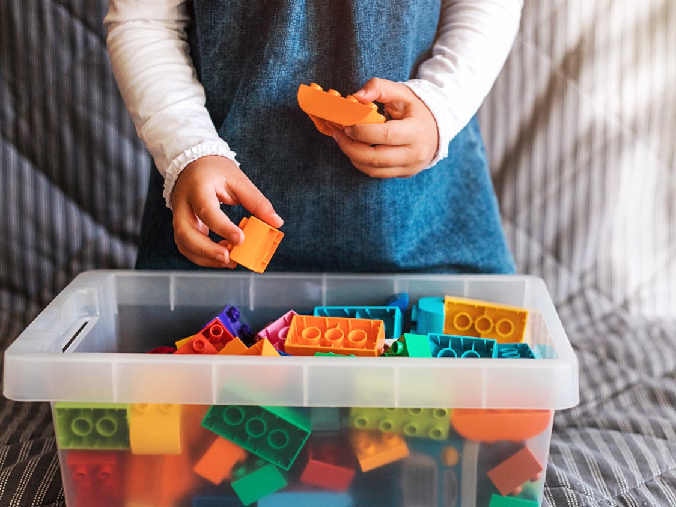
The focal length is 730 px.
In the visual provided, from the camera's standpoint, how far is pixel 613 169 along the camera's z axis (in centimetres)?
88

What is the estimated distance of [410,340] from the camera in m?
0.51

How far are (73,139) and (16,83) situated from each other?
85 mm

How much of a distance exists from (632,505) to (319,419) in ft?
0.85

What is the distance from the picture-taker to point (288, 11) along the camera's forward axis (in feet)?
1.88

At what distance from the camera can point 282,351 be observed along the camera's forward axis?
54 cm

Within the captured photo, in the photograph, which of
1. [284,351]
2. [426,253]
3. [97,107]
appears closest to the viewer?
[284,351]

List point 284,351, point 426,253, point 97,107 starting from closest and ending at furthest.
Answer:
1. point 284,351
2. point 426,253
3. point 97,107

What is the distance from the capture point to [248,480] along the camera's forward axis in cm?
48

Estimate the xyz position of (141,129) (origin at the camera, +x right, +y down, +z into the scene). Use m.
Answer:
(-0.16, -0.10, 0.58)

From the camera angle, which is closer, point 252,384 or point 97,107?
point 252,384

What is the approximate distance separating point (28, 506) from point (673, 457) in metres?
0.51

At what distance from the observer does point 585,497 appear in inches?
21.8

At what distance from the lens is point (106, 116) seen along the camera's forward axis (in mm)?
826

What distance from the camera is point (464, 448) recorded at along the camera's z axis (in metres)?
0.47

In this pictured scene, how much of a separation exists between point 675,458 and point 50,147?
707mm

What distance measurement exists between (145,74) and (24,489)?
333 millimetres

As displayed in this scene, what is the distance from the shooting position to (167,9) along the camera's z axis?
24.1 inches

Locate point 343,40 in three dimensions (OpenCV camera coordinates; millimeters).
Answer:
(4, -171, 587)

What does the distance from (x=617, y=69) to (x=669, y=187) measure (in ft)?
0.51

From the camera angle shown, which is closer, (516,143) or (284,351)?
(284,351)

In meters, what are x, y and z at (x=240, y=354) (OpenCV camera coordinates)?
(-0.07, 0.07, 0.51)

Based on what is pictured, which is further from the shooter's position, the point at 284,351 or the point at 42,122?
the point at 42,122
